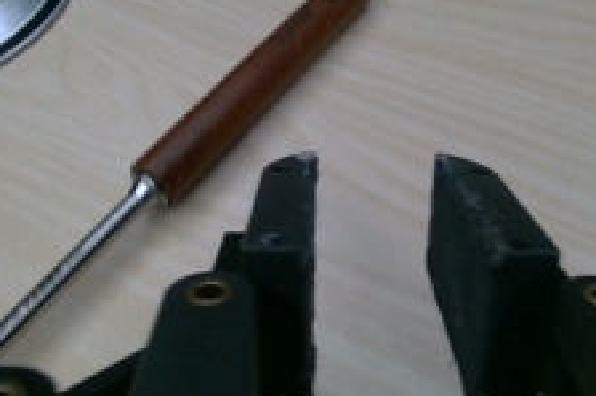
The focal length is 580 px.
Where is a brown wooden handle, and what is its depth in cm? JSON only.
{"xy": [216, 123], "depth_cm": 18.7}
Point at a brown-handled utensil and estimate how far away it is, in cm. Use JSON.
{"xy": [174, 163], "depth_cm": 17.6}
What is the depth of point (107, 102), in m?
0.213
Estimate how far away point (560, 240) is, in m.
0.173
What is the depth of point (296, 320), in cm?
7.4
